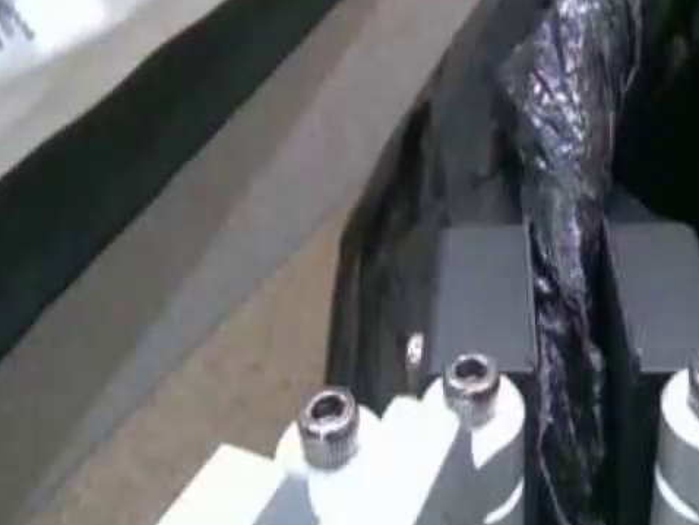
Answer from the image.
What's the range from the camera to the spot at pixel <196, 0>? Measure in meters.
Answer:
0.351 m, roughly.
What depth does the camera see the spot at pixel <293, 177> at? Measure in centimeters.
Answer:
Roughly 58.9 cm from the viewpoint.
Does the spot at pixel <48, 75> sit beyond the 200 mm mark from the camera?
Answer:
Yes
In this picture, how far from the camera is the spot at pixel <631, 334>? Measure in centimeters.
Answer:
I'd estimate 9.6 cm.
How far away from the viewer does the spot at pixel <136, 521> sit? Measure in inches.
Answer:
The camera is 20.3 in from the spot at pixel <136, 521>.
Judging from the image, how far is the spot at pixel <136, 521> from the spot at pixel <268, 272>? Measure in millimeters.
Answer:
About 170 mm, straight-line.
